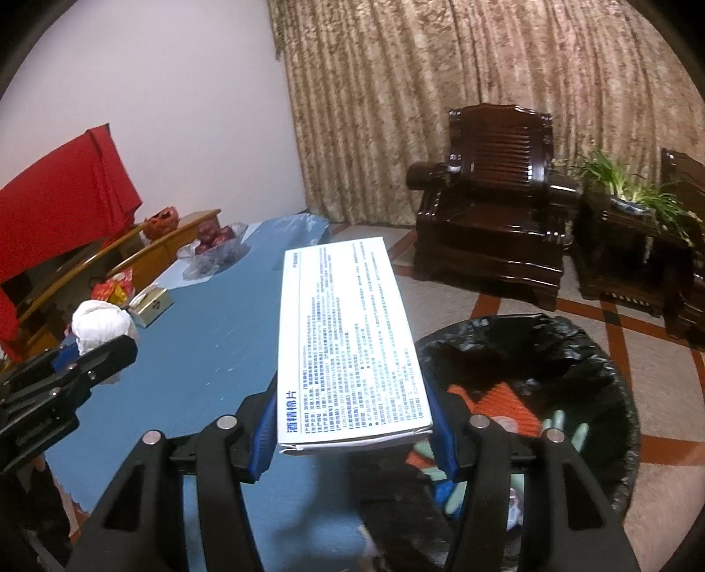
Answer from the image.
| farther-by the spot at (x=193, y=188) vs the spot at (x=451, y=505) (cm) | 141 |
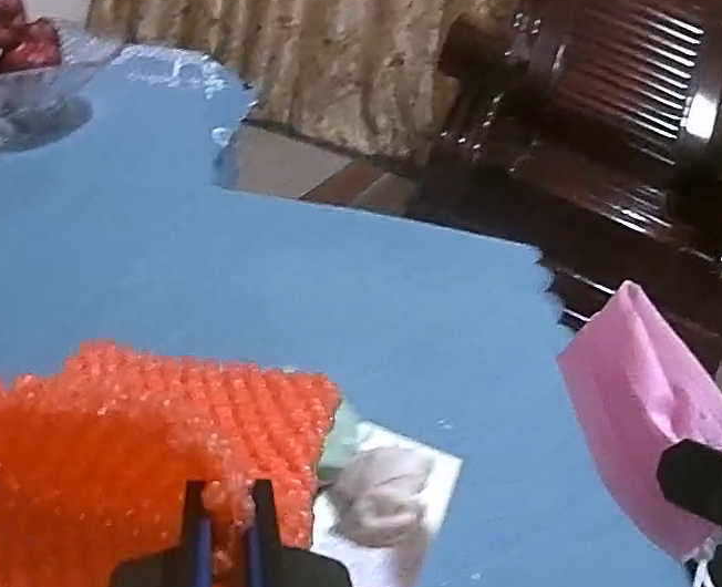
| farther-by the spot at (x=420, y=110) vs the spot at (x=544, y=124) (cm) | 41 |
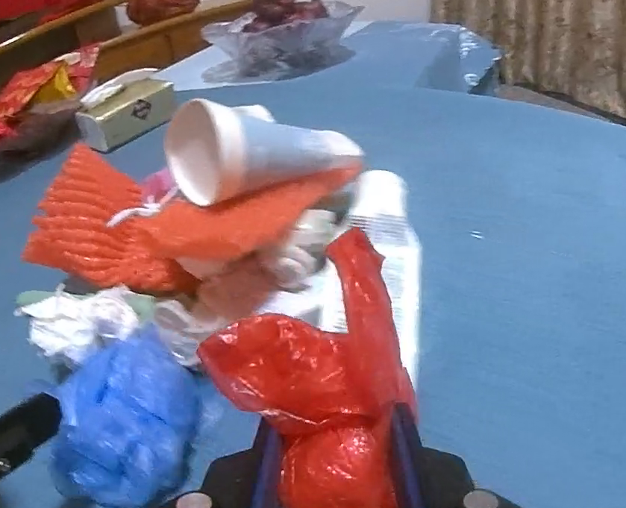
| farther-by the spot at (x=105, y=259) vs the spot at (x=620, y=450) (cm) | 10 |
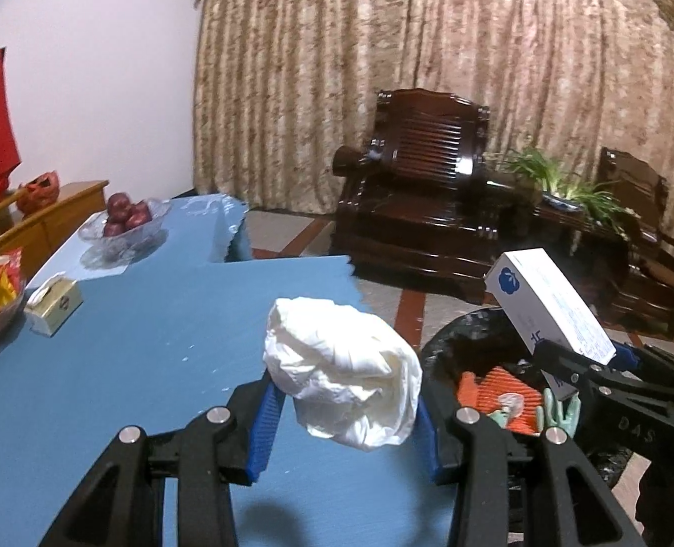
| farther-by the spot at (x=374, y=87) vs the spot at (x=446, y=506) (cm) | 155 |
